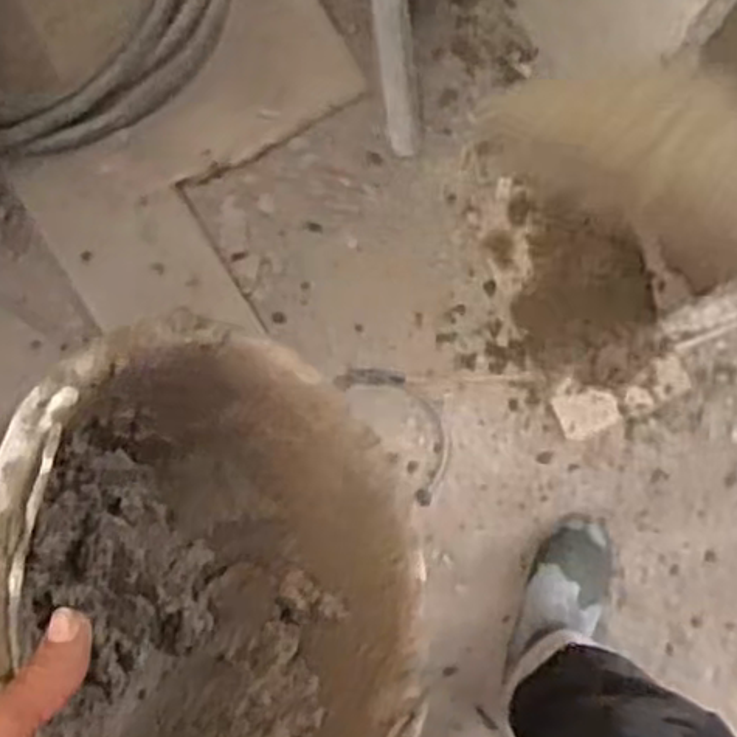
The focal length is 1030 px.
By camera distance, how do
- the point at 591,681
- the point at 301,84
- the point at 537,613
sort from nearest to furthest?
the point at 591,681 < the point at 537,613 < the point at 301,84

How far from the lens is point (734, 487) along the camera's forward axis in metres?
1.456

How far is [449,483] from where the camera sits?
55.73 inches

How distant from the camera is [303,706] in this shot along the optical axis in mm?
527

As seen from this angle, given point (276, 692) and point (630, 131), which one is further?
point (276, 692)

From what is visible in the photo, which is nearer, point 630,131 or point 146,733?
point 630,131

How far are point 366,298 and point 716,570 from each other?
62.4 cm

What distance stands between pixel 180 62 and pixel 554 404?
700 millimetres

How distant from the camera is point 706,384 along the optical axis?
57.92 inches

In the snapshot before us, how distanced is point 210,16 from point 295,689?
1.179 metres

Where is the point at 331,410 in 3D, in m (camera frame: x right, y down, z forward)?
(-0.020, 0.023, 0.549)

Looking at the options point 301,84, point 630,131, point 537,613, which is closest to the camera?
point 630,131

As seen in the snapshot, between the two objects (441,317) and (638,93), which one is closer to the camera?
(638,93)

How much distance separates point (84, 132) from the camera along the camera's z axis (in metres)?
1.446

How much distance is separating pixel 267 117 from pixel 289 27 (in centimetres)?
12.7

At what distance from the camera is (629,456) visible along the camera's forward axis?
1.435 metres

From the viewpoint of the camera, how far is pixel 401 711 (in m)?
0.512

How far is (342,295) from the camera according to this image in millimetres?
1460

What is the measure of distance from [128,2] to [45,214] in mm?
305

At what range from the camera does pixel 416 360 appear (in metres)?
1.428

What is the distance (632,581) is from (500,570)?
0.188m

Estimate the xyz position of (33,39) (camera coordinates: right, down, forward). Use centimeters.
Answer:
(-45.3, -43.6, 144.2)

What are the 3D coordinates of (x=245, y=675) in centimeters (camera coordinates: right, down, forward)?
(-6.7, 16.8, 54.4)
